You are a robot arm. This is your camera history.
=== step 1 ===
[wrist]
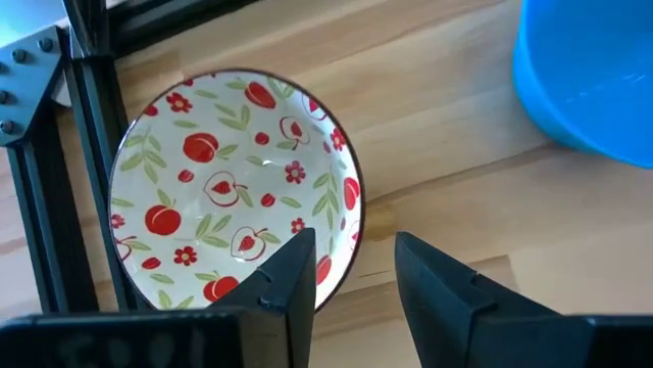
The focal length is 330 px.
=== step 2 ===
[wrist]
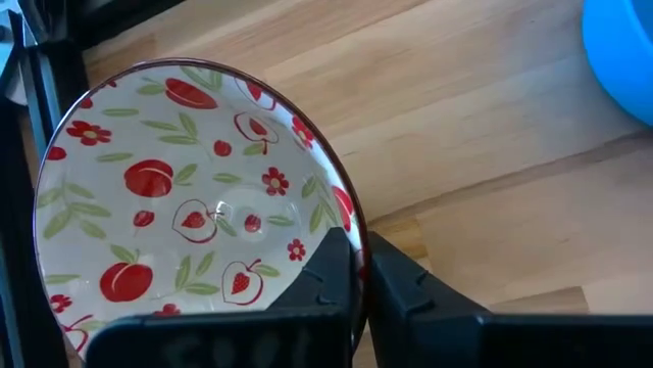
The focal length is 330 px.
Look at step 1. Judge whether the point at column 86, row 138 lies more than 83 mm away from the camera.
Yes.
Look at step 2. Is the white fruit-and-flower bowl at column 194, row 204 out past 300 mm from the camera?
No.
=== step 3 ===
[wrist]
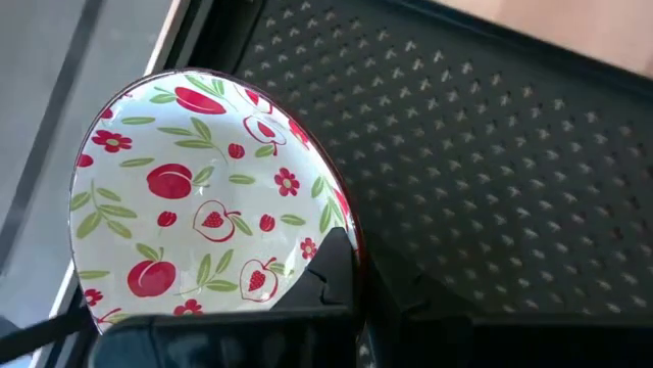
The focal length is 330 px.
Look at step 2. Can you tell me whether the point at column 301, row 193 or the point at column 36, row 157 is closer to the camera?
I'd say the point at column 301, row 193.
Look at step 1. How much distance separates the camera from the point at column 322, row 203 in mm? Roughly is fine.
About 183 mm.
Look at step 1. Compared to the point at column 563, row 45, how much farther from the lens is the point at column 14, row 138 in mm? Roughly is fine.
Depth difference is 40 mm.
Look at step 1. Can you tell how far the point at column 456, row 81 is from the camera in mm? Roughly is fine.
The camera is 183 mm from the point at column 456, row 81.
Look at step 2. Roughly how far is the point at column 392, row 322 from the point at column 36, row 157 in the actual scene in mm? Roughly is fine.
Best guess: 224 mm.
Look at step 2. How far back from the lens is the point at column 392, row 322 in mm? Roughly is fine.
About 68 mm from the camera.
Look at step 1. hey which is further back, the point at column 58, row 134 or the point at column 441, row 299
Probably the point at column 58, row 134.
